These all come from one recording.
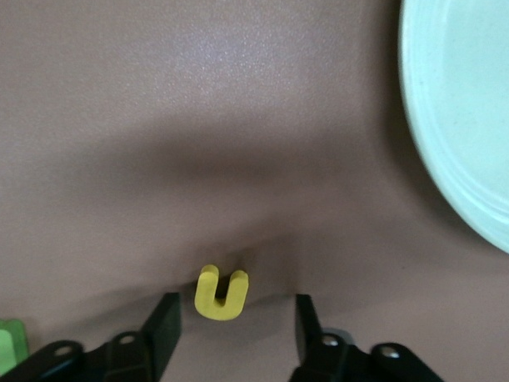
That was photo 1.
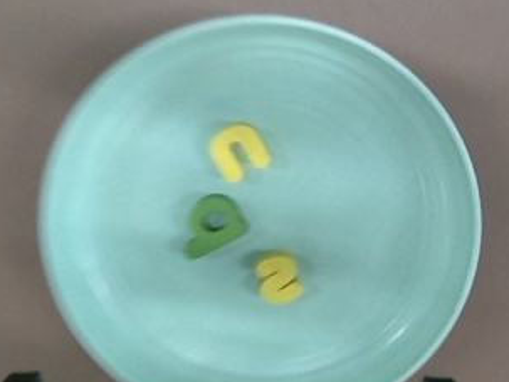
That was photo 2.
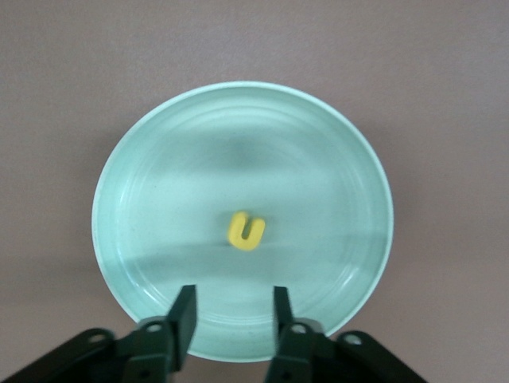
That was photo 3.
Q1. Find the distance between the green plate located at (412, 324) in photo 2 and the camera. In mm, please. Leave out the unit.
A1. 314

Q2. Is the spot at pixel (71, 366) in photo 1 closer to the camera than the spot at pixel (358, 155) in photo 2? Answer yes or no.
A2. yes

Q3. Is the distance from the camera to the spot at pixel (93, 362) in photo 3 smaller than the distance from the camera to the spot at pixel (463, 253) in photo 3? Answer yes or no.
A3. yes

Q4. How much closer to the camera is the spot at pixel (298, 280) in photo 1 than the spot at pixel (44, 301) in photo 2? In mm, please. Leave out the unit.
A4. 178

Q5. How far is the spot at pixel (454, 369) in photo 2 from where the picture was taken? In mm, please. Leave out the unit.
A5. 338

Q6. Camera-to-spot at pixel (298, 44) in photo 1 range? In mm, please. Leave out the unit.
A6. 134

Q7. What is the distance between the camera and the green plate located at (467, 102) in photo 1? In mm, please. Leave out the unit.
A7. 137

